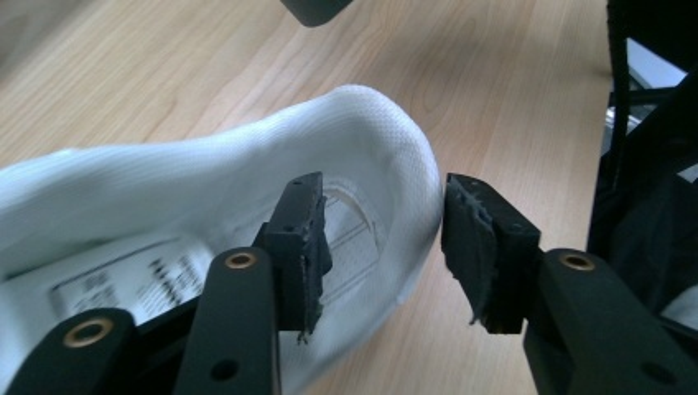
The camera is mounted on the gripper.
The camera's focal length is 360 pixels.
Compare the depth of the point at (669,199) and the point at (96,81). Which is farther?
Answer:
the point at (669,199)
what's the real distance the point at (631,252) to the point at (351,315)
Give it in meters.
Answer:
approx. 0.200 m
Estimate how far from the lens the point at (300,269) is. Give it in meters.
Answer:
approx. 0.075 m
